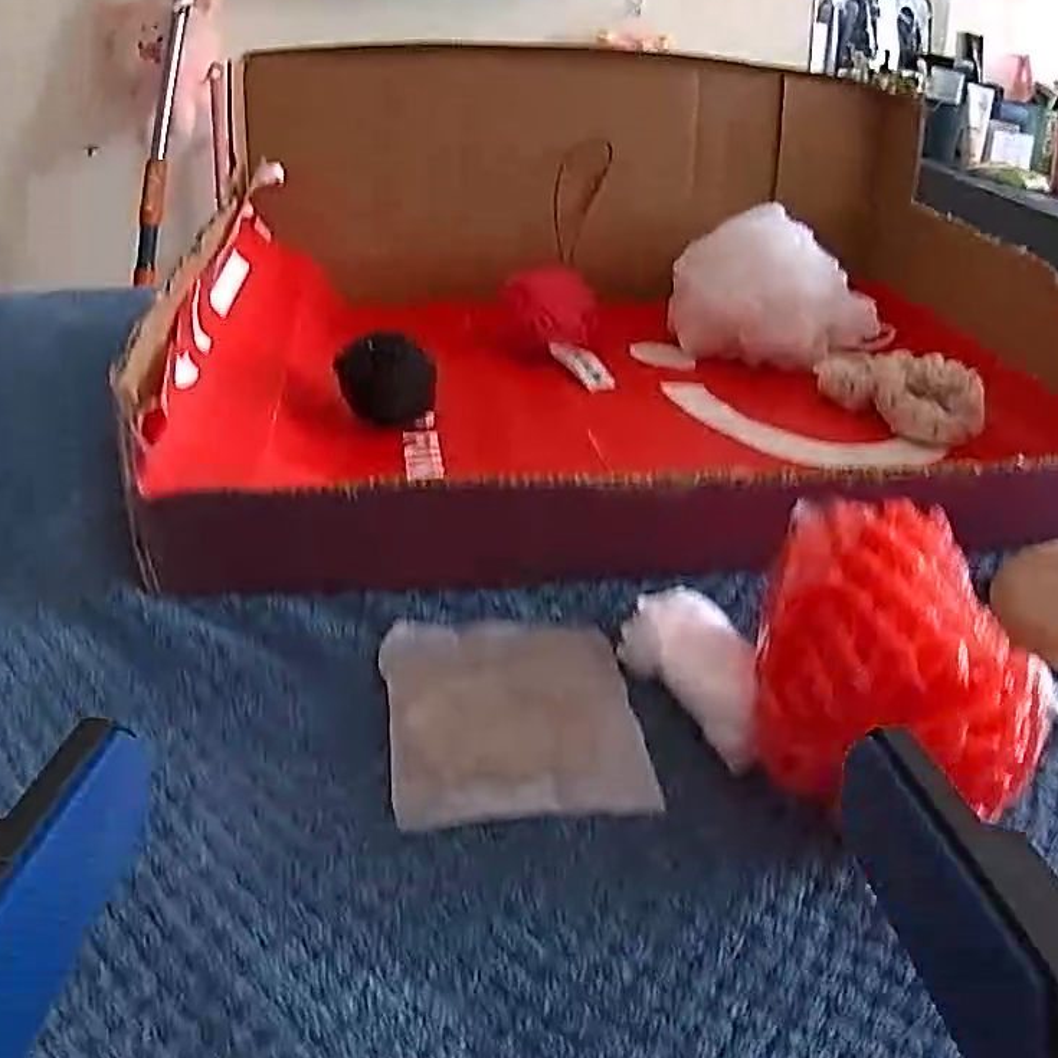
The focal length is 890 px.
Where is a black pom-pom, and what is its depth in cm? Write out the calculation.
Position in the image: (380, 373)
Edges: (366, 334), (411, 423)
Span in pixels = sqrt((411 - 366)^2 + (423 - 334)^2) = 100 px
Real span ≈ 3.5 cm
Distance from the camera = focal length * real span / span in pixels = 890 * 3.5 / 100 = 31.1 cm
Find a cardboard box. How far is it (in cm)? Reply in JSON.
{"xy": [444, 173], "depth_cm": 43.2}
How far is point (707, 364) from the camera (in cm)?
40.4
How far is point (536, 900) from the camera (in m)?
0.16
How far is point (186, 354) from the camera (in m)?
0.29
